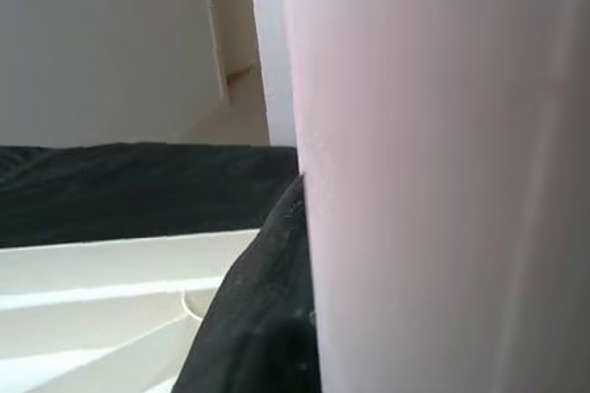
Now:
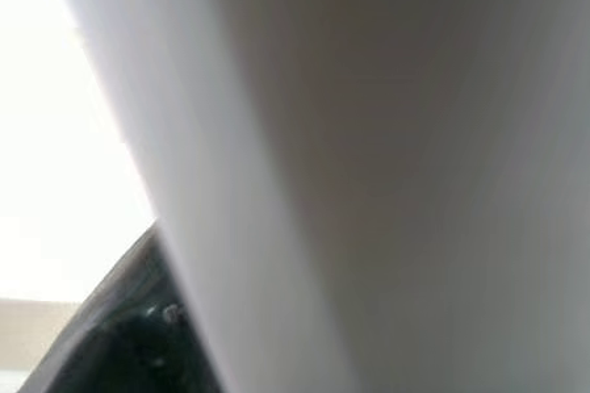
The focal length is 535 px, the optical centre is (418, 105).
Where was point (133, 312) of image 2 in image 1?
on the gripper
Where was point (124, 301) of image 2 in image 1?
on the gripper
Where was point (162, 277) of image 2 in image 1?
on the gripper
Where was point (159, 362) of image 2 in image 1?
on the gripper
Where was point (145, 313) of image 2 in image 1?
on the gripper
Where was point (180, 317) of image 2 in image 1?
on the gripper
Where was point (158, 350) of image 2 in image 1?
on the gripper
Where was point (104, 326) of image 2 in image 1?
on the gripper
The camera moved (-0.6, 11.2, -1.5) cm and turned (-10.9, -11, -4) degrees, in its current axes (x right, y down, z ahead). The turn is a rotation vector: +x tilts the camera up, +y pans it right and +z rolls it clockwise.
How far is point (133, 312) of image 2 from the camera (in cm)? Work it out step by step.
Match in image 1: it moves with the camera, so can't triangulate
Estimated depth ≈ 6.1 cm
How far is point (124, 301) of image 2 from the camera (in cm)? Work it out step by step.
Match in image 1: it moves with the camera, so can't triangulate
Estimated depth ≈ 6.4 cm
